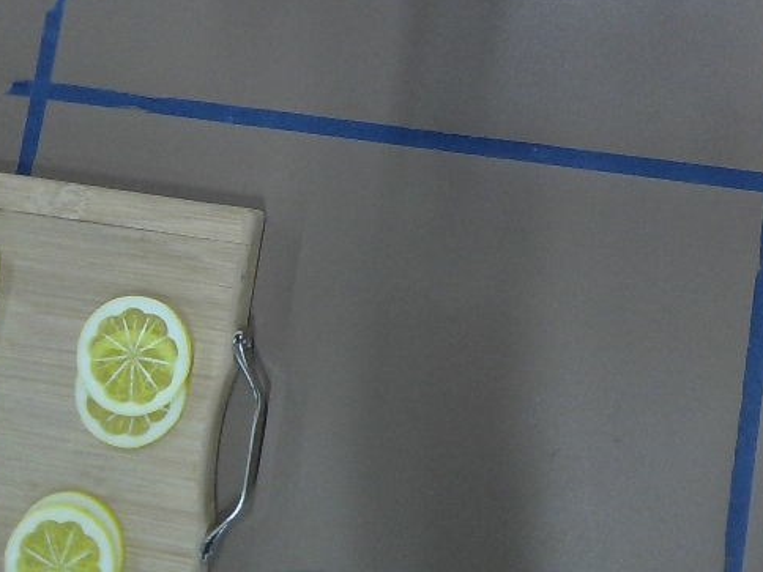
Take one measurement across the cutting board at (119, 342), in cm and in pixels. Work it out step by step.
Actual size ≈ 16.5 cm
Endpoints: (117, 514), (121, 191)
Apparent size = √((121 - 117)² + (514 - 191)²) = 323 px
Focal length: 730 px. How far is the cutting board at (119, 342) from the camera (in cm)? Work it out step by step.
Depth = focal length · actual size / apparent size = 730 · 16.5 / 323 = 37.3 cm
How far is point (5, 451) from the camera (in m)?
0.38
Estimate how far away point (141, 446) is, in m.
0.37
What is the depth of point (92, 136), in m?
0.40
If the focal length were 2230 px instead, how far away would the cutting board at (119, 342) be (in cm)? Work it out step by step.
Depth = focal length · actual size / apparent size = 2230 · 16.5 / 323 = 113.9 cm
